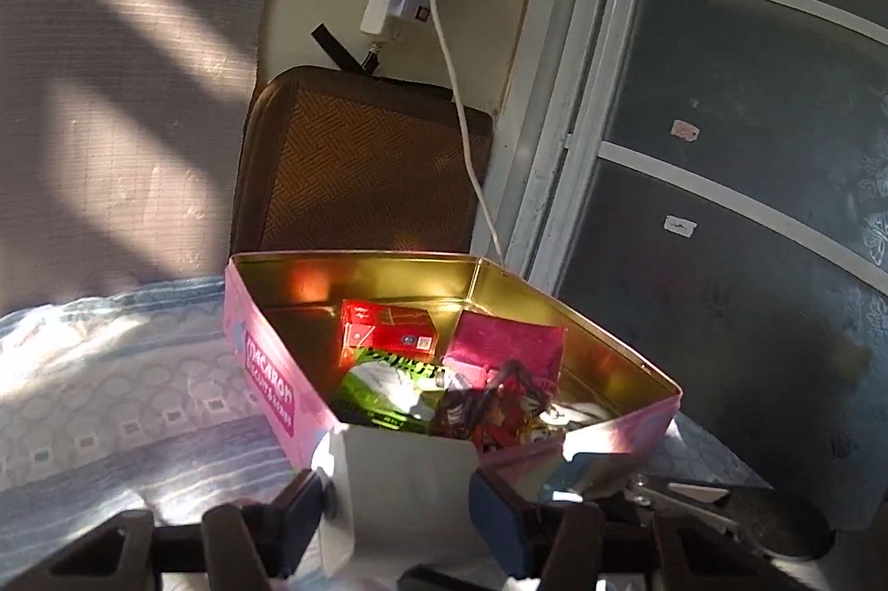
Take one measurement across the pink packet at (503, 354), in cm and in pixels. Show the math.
Actual size ≈ 9.7 cm
Edges: (449, 345), (561, 364)
Size in pixels = √((561 - 449)² + (364 - 345)²) = 114 px
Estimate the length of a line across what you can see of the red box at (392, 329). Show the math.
Actual size ≈ 9.2 cm
Edges: (341, 323), (437, 336)
Size in pixels = √((437 - 341)² + (336 - 323)²) = 97 px
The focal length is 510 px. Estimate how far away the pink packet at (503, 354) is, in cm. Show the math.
Depth = focal length × actual size / size in pixels = 510 × 9.7 / 114 = 43.4 cm
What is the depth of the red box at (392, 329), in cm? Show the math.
Depth = focal length × actual size / size in pixels = 510 × 9.2 / 97 = 48.4 cm
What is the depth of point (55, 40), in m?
0.267
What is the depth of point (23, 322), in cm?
35.1
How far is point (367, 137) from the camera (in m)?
0.504
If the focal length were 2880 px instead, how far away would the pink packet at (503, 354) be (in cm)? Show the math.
Depth = focal length × actual size / size in pixels = 2880 × 9.7 / 114 = 245.1 cm
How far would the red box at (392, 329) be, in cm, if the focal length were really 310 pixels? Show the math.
Depth = focal length × actual size / size in pixels = 310 × 9.2 / 97 = 29.4 cm
